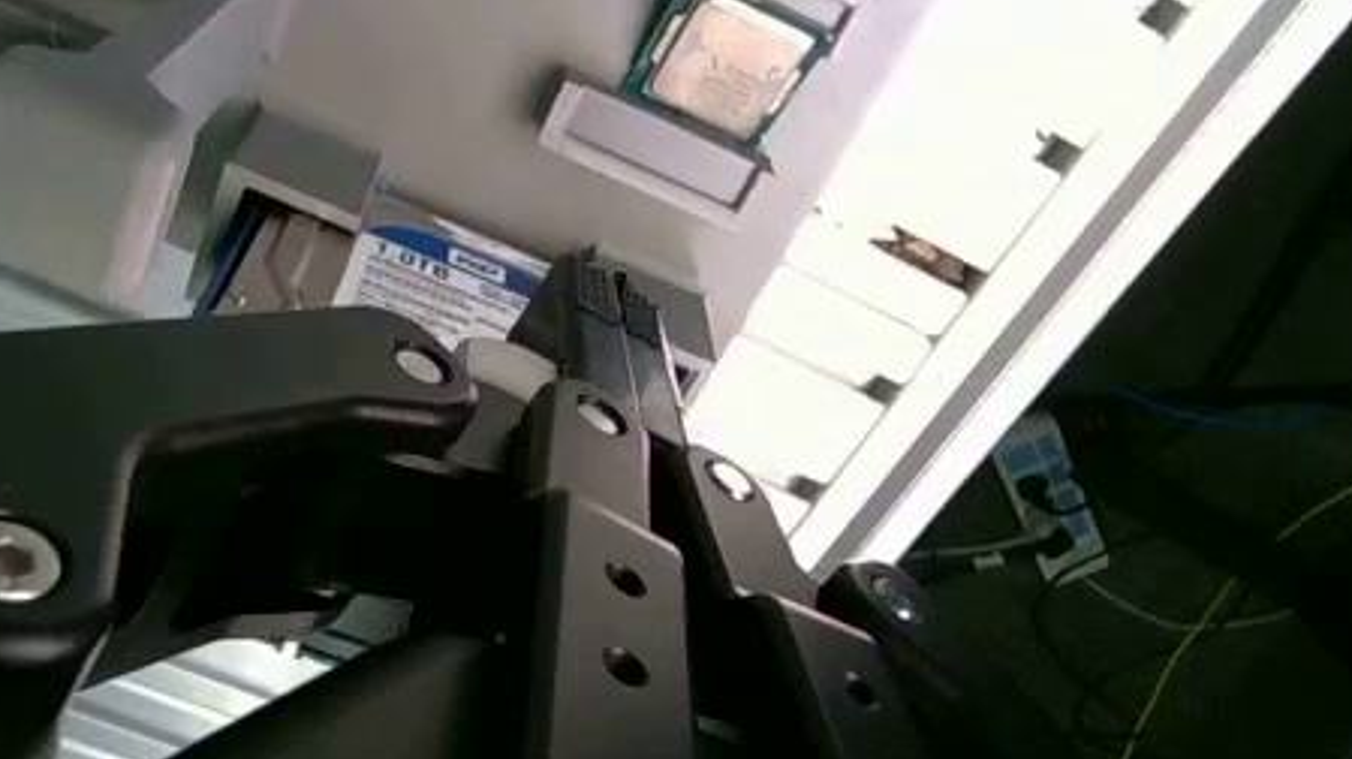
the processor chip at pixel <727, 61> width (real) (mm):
35
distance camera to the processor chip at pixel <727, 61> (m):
0.284
